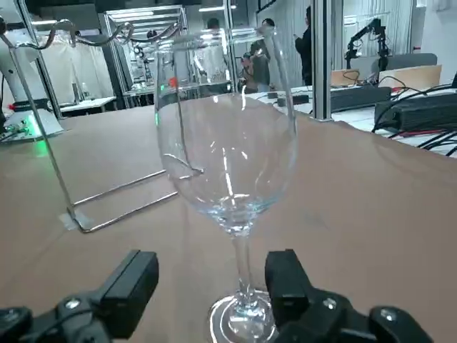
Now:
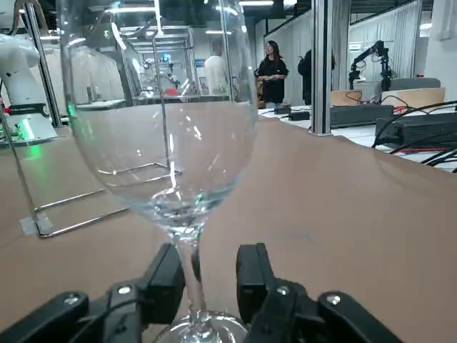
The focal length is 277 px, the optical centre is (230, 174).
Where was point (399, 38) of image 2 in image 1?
[395, 7]
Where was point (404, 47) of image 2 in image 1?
[400, 17]
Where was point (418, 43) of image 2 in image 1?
[414, 13]
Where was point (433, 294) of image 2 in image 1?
[429, 266]
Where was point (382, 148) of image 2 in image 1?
[381, 132]
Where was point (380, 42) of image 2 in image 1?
[377, 20]
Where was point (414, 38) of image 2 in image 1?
[411, 7]
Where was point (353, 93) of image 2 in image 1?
[350, 73]
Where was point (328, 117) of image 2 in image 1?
[329, 103]
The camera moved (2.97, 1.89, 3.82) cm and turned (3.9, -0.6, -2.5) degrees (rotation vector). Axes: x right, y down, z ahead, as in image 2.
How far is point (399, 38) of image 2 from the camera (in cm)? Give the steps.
Match in image 1: (395, 7)
Lens distortion: small
Without the rotation = (395, 7) rotated by (-3.9, 0.6, 2.5) degrees = (399, 38)
Parallax in x = 399 - 399 = 0 px, too small to triangulate
Depth ≈ 408.6 cm
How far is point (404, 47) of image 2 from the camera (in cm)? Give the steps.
Match in image 1: (400, 17)
Lens distortion: small
Without the rotation = (400, 17) rotated by (-3.9, 0.6, 2.5) degrees = (404, 47)
Parallax in x = 404 - 404 = 0 px, too small to triangulate
Depth ≈ 403.9 cm
